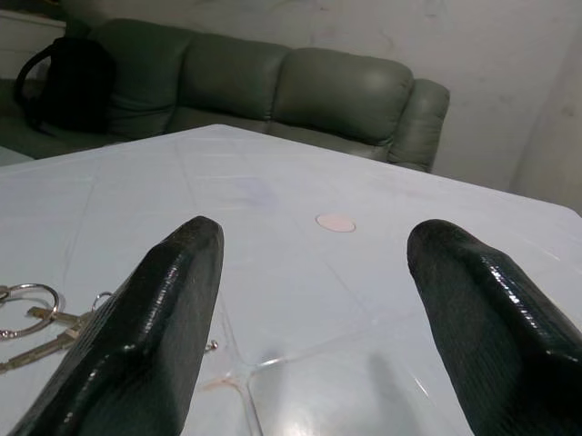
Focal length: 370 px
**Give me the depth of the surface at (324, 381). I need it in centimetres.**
The estimated depth of the surface at (324, 381) from the camera is 22.7 cm.

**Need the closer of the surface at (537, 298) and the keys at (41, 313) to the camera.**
Comparing the surface at (537, 298) and the keys at (41, 313), the smaller distance from the camera belongs to the surface at (537, 298).

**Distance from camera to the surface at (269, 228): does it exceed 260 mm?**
Yep

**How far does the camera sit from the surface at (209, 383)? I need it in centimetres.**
The distance from the camera to the surface at (209, 383) is 21.0 cm.

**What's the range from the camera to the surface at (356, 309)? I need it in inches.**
The estimated depth of the surface at (356, 309) from the camera is 11.8 in.

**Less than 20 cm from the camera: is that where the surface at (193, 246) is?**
Yep

